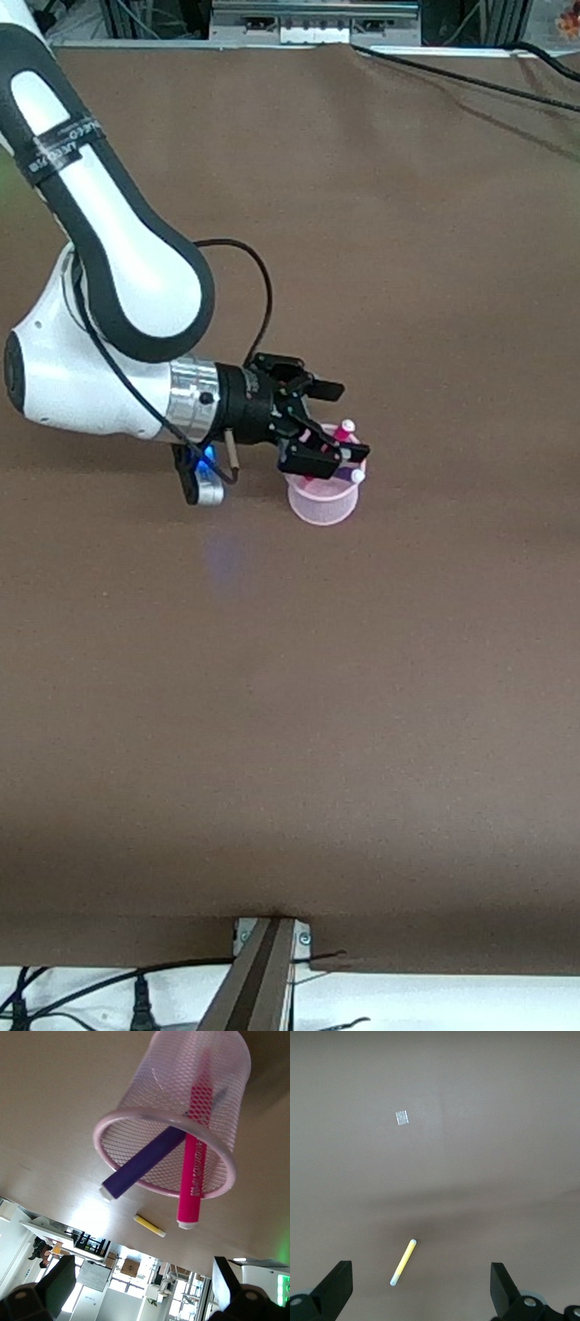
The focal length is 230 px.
Range to the spot at pixel x=231, y=1244? Roughly is fine. Answer: around 595 millimetres
Range to the purple pen at x=147, y=1161? Roughly is fine. Answer: around 159 millimetres
Range to the magenta pen at x=193, y=1170? Roughly is fine. Answer: around 145 millimetres
Range to the holder at x=173, y=1067? Roughly is fine. Answer: around 134 millimetres
Range to the spot at pixel x=163, y=1250? Roughly is fine. Answer: around 995 millimetres
Range to the spot at pixel x=23, y=1199? Roughly is fine. Answer: around 1034 millimetres
does the spot at pixel x=40, y=1186 sit further than 530 millimetres away from the lens Answer: yes
